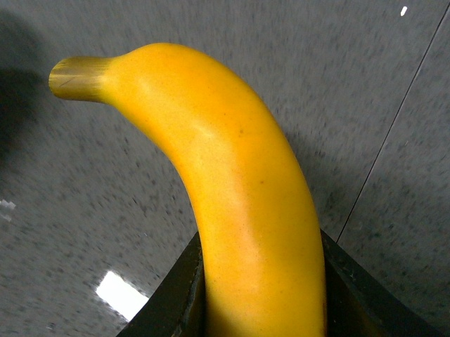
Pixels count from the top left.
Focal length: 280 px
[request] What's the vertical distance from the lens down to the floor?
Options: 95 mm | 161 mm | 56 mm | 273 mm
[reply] 161 mm
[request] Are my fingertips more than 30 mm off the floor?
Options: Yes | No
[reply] Yes
